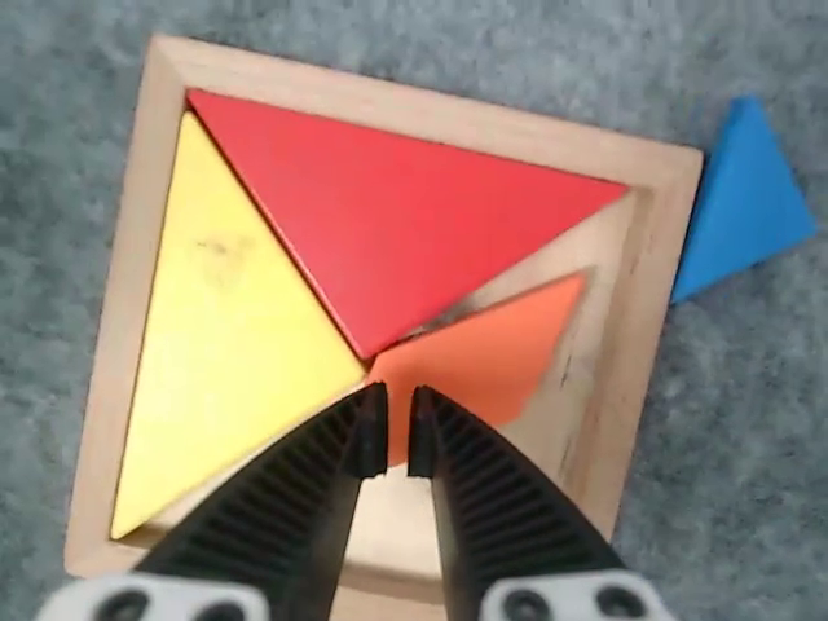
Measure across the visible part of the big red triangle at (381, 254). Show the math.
True size ≈ 4.9 cm
Edge pixels: (358, 357), (408, 137)
Apparent size = sqrt((408 - 358)^2 + (357 - 137)^2) = 226 px
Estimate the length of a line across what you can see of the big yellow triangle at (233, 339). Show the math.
True size ≈ 4.8 cm
Edge pixels: (147, 324), (357, 361)
Apparent size = sqrt((357 - 147)^2 + (361 - 324)^2) = 213 px
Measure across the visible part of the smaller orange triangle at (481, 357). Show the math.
True size ≈ 2.6 cm
Edge pixels: (466, 319), (508, 422)
Apparent size = sqrt((508 - 466)^2 + (422 - 319)^2) = 111 px
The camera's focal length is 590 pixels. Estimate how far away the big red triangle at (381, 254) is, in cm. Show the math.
Depth = focal length * true size / apparent size = 590 * 4.9 / 226 = 12.8 cm
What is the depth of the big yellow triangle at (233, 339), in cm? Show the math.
Depth = focal length * true size / apparent size = 590 * 4.8 / 213 = 13.3 cm
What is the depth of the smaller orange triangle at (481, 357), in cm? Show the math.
Depth = focal length * true size / apparent size = 590 * 2.6 / 111 = 13.8 cm
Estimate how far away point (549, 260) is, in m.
0.135
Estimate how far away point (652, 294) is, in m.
0.129
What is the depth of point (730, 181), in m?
0.127
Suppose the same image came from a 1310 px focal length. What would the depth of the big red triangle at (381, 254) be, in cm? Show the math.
Depth = focal length * true size / apparent size = 1310 * 4.9 / 226 = 28.4 cm
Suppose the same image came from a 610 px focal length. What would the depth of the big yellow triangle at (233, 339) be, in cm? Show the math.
Depth = focal length * true size / apparent size = 610 * 4.8 / 213 = 13.7 cm
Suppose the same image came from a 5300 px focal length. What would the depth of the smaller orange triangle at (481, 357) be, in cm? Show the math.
Depth = focal length * true size / apparent size = 5300 * 2.6 / 111 = 124.1 cm
